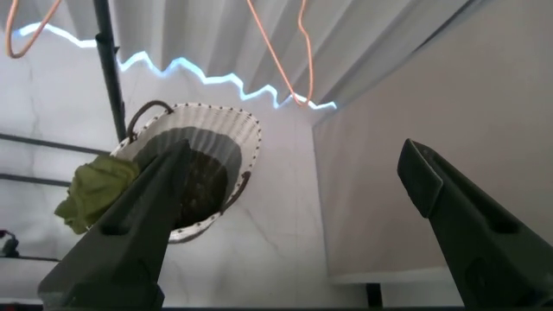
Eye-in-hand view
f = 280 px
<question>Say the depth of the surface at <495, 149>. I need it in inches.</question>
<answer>30.5</answer>
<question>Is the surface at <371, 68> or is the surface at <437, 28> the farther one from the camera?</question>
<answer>surface at <371, 68></answer>
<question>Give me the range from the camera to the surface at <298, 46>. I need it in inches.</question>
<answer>46.7</answer>
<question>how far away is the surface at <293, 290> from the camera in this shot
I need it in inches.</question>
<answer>46.3</answer>
